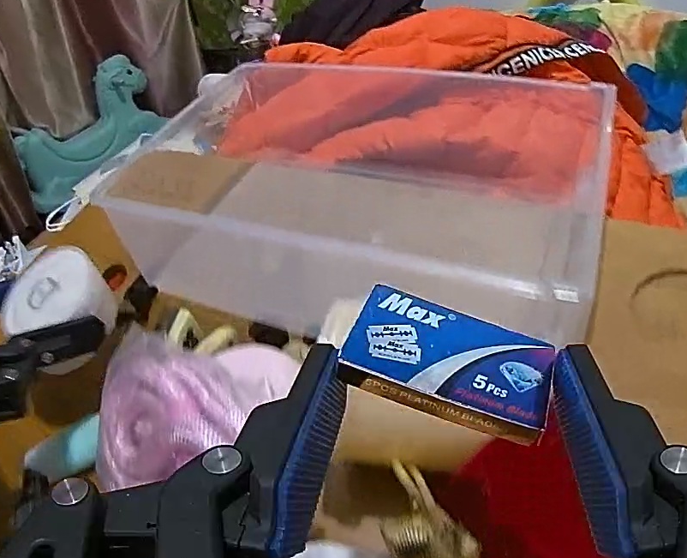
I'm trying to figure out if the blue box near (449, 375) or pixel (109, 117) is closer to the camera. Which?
the blue box near (449, 375)
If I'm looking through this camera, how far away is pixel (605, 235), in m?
~0.28 m
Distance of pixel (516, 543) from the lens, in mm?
~156 mm
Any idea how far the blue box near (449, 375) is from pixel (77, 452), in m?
~0.21 m
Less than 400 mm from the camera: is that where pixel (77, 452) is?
yes
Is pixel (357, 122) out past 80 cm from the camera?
no
